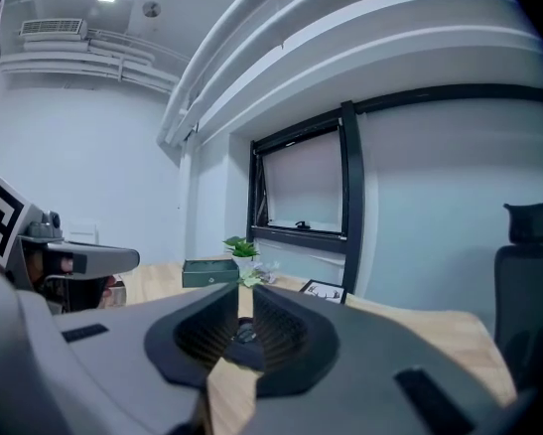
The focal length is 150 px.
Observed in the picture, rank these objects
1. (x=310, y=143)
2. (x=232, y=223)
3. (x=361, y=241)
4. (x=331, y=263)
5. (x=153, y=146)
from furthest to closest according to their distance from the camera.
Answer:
(x=153, y=146) → (x=232, y=223) → (x=310, y=143) → (x=331, y=263) → (x=361, y=241)

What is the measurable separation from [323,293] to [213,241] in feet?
3.816

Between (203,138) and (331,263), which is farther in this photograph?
(203,138)

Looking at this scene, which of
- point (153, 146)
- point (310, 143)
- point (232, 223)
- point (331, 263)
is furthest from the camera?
point (153, 146)

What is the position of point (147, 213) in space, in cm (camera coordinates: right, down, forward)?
(-151.1, -4.7, 146.3)

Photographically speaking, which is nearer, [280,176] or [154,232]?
[280,176]

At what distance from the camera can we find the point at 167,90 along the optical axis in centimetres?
129.2

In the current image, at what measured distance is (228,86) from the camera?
33.24 inches

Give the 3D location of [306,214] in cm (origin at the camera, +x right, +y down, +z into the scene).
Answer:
(28.8, -2.8, 123.7)

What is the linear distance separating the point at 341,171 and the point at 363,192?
189 mm

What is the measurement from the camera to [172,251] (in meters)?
1.682

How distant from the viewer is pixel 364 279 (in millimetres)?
859

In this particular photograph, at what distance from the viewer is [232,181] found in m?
1.283

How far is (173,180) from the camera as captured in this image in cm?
167.7

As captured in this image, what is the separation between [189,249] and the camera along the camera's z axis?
1.641 meters

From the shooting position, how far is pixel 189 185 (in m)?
1.567

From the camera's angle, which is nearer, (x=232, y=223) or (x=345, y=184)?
(x=345, y=184)

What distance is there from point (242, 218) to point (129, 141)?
5.785ft

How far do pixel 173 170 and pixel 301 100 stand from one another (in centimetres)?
173.4

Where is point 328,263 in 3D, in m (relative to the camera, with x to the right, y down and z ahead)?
(0.391, 0.315, 0.991)

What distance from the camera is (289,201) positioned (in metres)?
1.338

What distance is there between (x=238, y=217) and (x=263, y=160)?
2.090 feet

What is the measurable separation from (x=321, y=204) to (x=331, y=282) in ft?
1.878
